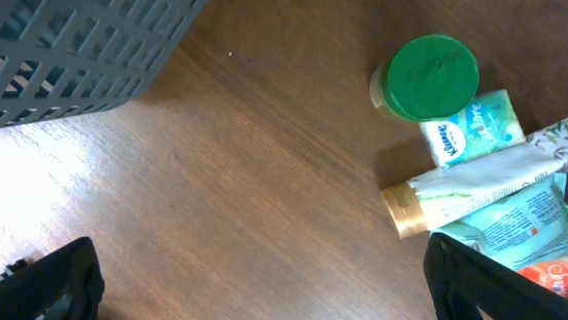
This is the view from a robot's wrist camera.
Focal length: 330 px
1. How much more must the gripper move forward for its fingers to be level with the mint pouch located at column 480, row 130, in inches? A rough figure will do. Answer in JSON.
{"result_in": 8}
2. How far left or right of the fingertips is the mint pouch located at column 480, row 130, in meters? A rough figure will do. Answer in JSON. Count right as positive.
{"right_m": 0.19}
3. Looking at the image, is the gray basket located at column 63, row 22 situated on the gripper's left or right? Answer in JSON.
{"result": "left"}
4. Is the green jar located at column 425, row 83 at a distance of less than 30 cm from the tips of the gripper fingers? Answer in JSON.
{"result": true}
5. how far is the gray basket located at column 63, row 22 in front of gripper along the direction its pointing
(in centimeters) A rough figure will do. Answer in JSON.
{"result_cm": 12}
